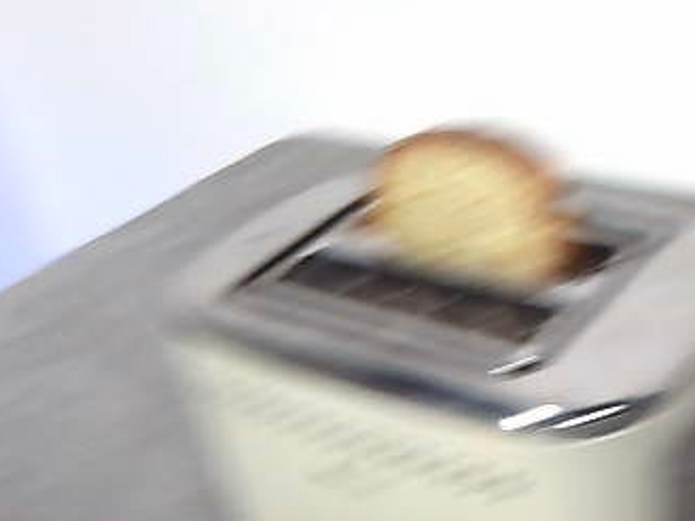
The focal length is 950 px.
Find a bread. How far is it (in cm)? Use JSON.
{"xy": [465, 202], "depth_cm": 41.3}
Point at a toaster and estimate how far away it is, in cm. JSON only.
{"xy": [418, 435], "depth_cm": 36.0}
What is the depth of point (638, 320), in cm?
35.0
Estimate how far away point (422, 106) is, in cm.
90.1
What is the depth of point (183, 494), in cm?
59.2
